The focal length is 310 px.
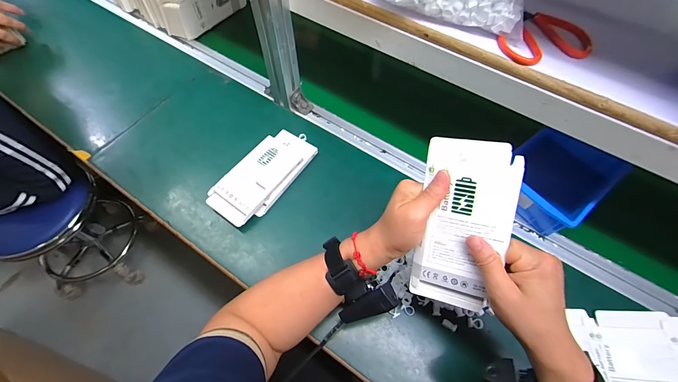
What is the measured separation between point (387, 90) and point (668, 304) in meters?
0.677

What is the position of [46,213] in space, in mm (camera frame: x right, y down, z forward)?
(-825, 62, 872)

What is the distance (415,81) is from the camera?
0.754 m

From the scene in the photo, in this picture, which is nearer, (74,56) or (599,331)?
(599,331)

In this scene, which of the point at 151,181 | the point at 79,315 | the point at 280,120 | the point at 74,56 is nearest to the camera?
the point at 151,181

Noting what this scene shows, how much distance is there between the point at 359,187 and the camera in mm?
517

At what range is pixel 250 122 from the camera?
0.584 m

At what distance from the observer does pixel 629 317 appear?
1.312 feet

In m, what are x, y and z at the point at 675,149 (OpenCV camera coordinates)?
(0.333, -0.041, 0.306)

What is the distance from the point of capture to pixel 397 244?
32.7 centimetres

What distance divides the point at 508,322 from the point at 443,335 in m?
0.158

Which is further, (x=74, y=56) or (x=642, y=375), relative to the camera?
(x=74, y=56)

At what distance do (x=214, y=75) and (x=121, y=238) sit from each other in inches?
35.29

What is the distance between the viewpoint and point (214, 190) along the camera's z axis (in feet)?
1.594

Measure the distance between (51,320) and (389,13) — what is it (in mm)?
1449

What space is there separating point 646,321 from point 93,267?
1497 millimetres

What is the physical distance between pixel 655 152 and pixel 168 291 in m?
1.324

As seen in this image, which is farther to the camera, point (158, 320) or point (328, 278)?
point (158, 320)

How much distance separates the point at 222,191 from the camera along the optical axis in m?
0.483

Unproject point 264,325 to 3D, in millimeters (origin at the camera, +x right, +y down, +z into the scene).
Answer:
(-86, 156, 359)

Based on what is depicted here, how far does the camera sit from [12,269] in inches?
43.19

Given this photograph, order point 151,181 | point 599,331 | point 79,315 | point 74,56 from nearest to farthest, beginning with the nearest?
point 599,331 < point 151,181 < point 74,56 < point 79,315

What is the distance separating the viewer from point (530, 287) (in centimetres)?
26.8
